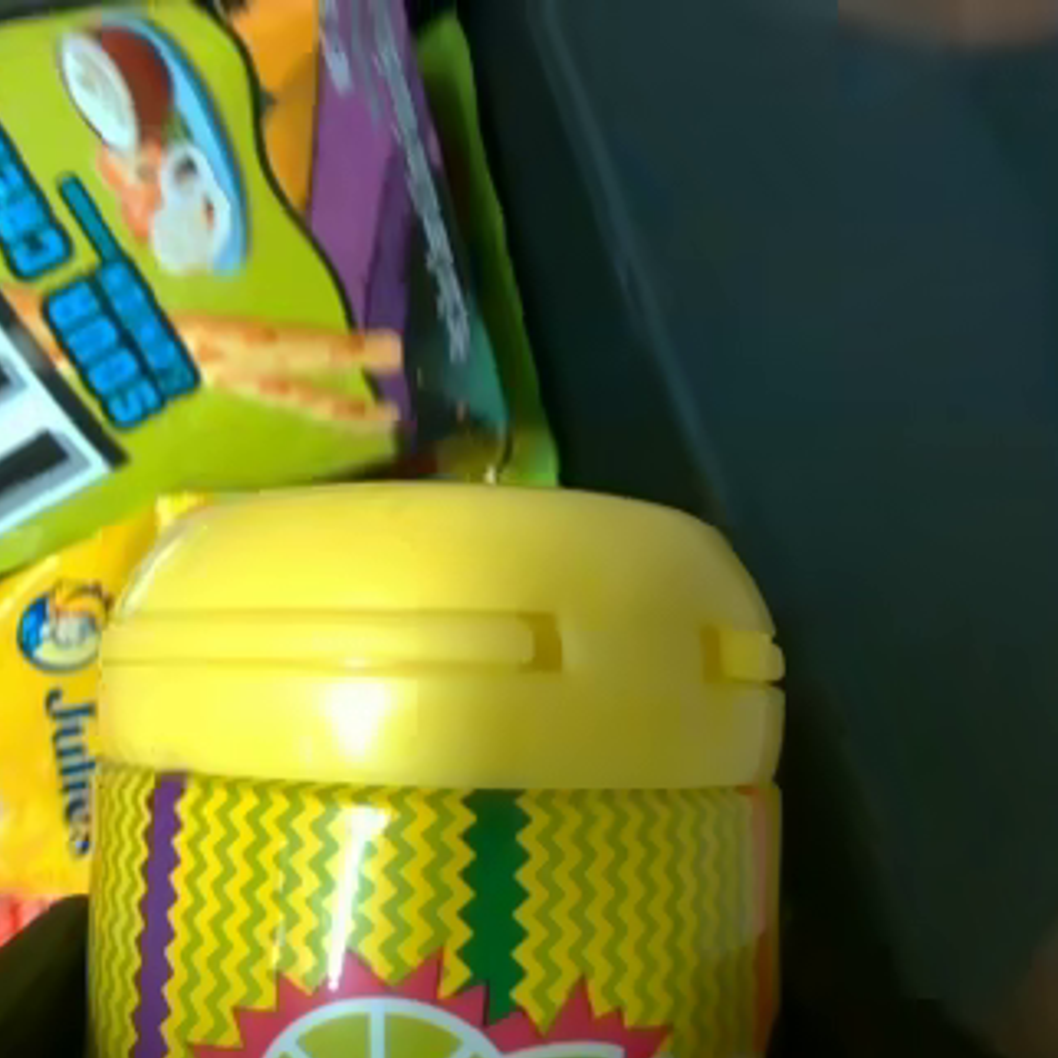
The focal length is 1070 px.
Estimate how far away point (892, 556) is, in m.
0.205
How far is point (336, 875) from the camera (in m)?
0.063
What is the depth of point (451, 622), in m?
0.064
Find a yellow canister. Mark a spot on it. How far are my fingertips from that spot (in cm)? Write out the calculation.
Where the fingertips would meet: pixel (405, 978), depth ≈ 9.5 cm
Yellow canister: pixel (441, 711), depth ≈ 6.3 cm
Forward = object depth − fingertip depth = 6.3 − 9.5 = -3.2 cm
Right of the fingertips ≈ 0.2 cm
Down from the fingertips ≈ -2.7 cm
Straight-line distance = √(forward² + right² + down²) = √((-3.2)² + 0.2² + (-2.7)²) = 4.2 cm
